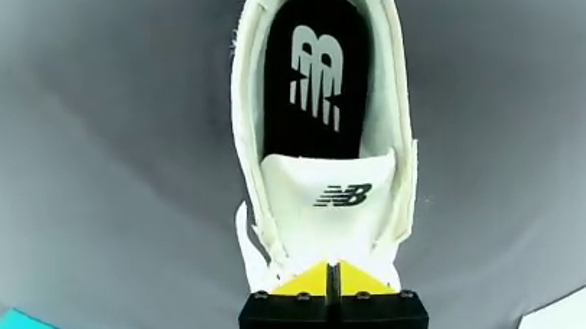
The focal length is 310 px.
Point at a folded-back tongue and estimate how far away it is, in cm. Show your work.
Location: (329, 204)
Opposite edges: (270, 210), (388, 207)
Size in the image = sqrt((388 - 270)^2 + (210 - 207)^2) = 118 px
Physical size ≈ 4.9 cm
Distance = focal length * physical size / size in the image = 310 * 4.9 / 118 = 12.9 cm
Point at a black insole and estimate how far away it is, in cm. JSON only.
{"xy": [316, 59], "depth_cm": 16.5}
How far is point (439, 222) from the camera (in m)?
0.242
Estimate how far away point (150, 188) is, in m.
0.212
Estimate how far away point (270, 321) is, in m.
0.063
